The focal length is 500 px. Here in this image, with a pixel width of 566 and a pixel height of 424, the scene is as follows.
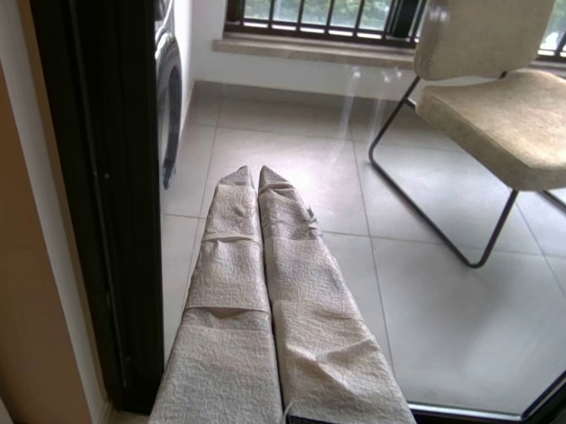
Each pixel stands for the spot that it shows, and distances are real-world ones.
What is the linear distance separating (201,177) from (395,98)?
0.977 metres

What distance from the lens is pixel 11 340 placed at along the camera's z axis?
775 millimetres

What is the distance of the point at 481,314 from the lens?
1.562m

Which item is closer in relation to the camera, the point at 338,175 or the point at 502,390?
the point at 502,390

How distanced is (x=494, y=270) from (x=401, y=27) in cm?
108.1

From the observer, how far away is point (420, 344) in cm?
145.2

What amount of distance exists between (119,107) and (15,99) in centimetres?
17.5

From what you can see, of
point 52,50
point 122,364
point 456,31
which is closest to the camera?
point 52,50

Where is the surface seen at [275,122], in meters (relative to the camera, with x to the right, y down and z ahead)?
(-0.033, -0.362, 2.063)

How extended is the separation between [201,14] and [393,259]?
3.917 feet

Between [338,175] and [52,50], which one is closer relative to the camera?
[52,50]

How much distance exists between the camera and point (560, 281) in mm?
1704

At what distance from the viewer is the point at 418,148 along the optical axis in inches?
81.60

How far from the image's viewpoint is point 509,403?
4.457 ft

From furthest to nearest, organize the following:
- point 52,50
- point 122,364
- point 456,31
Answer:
point 456,31 > point 122,364 > point 52,50

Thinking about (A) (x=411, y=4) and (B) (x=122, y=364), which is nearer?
(B) (x=122, y=364)

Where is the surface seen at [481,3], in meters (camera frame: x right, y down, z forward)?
(0.611, -0.648, 1.639)

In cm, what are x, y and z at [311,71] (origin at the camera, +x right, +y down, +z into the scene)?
(11.7, -59.4, 214.9)

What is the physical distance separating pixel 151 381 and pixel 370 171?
117.6cm

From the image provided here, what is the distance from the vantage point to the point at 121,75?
2.088 ft

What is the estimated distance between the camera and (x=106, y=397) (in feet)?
3.508

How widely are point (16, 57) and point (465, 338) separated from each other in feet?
4.537

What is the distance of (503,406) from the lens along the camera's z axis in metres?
1.348
